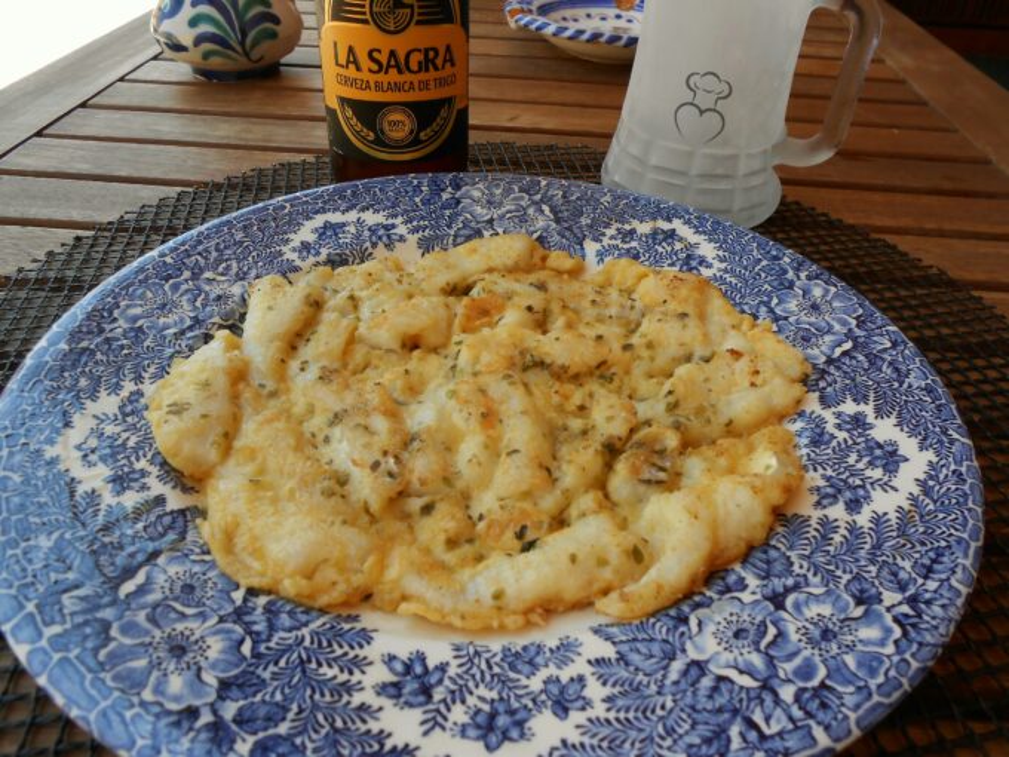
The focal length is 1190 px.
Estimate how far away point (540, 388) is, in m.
0.34
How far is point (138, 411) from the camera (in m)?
0.32
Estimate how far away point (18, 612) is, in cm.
27.0
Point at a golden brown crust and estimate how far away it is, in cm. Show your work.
Location: (484, 437)
Endpoints: (159, 441), (787, 432)
Size in pixels = √((787 - 159)² + (441 - 432)²) = 628 px
Physical size ≈ 17.0 cm
Distance from the camera = focal length × physical size / size in pixels = 1190 × 17.0 / 628 = 32.2 cm
